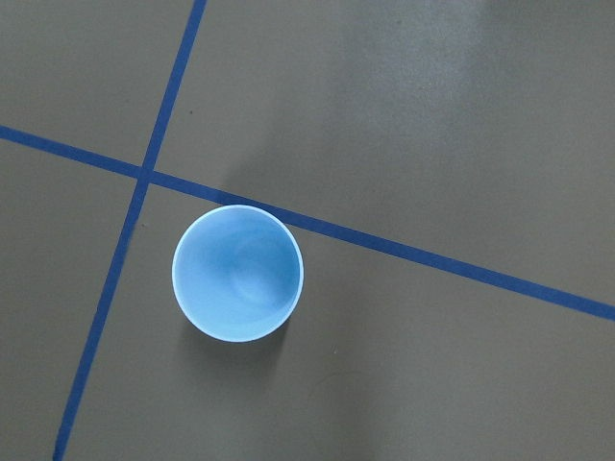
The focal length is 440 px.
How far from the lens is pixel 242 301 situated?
32.6cm

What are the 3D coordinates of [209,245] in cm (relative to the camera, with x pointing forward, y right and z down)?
(29.5, -6.6, 1.1)

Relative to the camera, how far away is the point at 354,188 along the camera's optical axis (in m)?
0.332

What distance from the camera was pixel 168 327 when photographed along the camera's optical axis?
1.118 feet

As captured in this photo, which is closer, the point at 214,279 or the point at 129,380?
the point at 214,279

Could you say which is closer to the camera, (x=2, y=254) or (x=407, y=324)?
(x=407, y=324)

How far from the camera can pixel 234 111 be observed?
344 millimetres

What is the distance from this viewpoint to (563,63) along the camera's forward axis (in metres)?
0.321

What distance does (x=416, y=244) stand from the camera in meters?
0.326

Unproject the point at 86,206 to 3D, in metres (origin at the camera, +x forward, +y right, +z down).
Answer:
(0.351, -0.175, -0.018)

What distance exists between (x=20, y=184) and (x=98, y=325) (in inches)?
5.16

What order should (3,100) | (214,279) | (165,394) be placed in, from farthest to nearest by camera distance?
(3,100) → (165,394) → (214,279)

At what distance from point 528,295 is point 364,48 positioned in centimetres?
21.8

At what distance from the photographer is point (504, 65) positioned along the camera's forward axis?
32.5cm

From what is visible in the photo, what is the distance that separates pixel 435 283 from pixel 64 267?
28.7cm

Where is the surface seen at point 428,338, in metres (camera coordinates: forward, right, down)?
(0.322, 0.087, 0.080)

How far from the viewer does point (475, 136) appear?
0.325 metres

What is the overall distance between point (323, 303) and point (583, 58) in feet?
0.854

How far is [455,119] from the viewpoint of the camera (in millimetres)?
327

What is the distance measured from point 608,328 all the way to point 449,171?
157mm

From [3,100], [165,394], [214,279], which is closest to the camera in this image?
[214,279]

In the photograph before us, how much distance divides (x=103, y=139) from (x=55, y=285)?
0.400 ft
